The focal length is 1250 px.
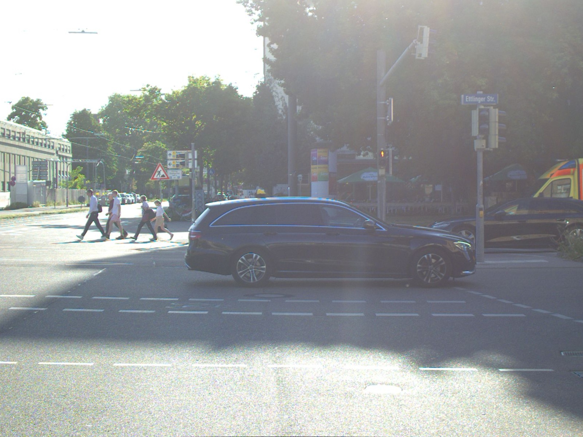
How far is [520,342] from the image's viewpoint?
45.4 feet

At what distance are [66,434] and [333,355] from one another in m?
4.85

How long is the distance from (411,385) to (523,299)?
27.7 feet

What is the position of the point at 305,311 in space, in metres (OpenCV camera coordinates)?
(0.19, 1.24, 16.89)

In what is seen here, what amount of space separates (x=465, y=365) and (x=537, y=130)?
3217 centimetres

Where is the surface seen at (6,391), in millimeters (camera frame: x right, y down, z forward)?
(-2267, 1366, 9914)

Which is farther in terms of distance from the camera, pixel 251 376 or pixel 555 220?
pixel 555 220

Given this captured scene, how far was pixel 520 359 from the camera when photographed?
483 inches

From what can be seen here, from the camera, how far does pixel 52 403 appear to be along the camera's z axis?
9.36m

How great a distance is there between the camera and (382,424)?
8.72 metres

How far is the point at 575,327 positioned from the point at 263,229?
6.59 meters

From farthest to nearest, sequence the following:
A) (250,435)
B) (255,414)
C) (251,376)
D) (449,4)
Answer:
(449,4) → (251,376) → (255,414) → (250,435)

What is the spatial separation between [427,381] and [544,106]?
3455 centimetres

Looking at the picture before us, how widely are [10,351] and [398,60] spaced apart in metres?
33.3

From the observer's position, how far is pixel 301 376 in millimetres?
10927

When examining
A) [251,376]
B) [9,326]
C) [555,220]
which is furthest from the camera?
[555,220]

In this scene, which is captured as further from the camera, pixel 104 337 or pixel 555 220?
pixel 555 220

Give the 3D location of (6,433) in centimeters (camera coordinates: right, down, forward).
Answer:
(-186, 140, 814)

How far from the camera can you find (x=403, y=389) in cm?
1039

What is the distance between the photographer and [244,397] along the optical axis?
980 cm

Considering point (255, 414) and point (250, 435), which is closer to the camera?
point (250, 435)

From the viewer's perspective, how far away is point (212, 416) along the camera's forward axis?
884cm

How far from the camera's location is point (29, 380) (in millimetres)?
10354
